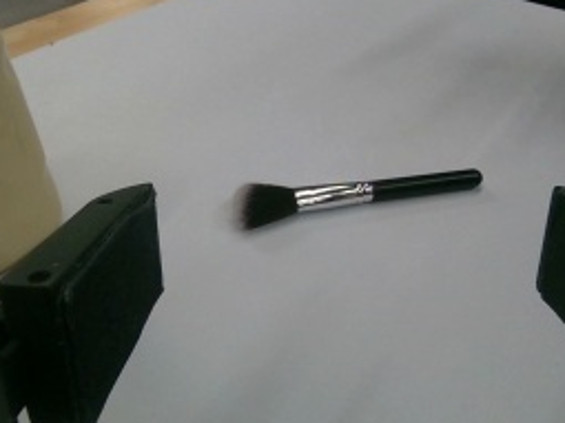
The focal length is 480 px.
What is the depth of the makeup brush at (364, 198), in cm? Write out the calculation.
True size ~ 12.2 cm
Opposite edges: (238, 207), (437, 193)
Apparent size = sqrt((437 - 238)**2 + (207 - 193)**2) = 199 px
Distance from the camera = focal length * true size / apparent size = 480 * 12.2 / 199 = 29.4 cm
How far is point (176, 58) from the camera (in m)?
0.40
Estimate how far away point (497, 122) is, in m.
0.36
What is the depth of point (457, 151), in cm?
33.1
